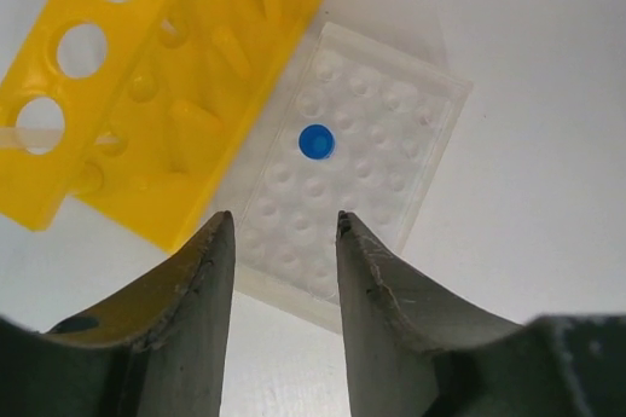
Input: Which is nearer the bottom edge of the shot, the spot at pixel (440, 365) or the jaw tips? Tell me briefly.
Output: The spot at pixel (440, 365) is nearer the bottom of the shot than the jaw tips.
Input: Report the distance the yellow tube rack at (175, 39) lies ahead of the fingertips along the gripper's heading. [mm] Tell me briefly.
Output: About 137 mm.
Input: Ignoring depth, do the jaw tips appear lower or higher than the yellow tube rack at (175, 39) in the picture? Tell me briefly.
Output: The jaw tips are lower in the picture.
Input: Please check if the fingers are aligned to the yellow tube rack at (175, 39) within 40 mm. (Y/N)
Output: N
